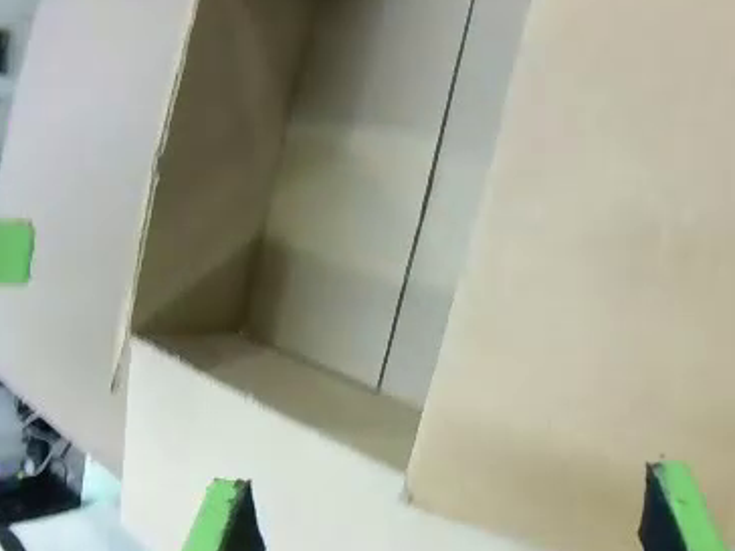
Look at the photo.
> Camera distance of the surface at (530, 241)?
24.4 centimetres
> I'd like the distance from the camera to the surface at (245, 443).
37.3 centimetres
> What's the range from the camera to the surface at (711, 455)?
22.8 centimetres
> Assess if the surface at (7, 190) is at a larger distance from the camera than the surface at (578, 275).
Yes
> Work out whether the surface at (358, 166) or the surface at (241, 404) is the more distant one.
The surface at (358, 166)
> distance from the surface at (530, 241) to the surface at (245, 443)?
20.2 centimetres
